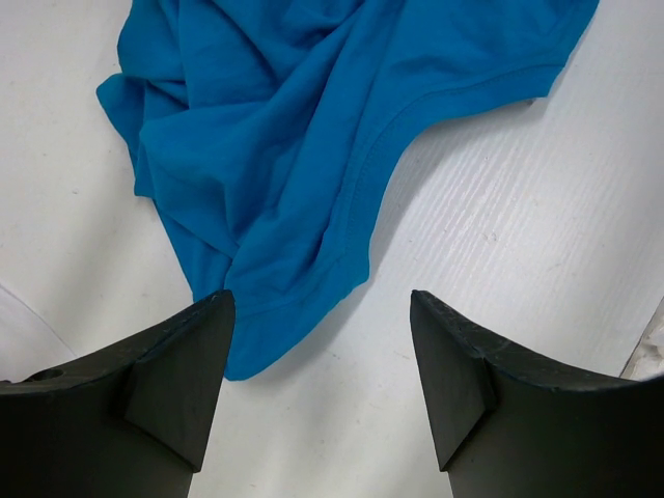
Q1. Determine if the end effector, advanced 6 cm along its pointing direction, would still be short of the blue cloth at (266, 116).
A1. yes

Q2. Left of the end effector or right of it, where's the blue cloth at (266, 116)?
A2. left

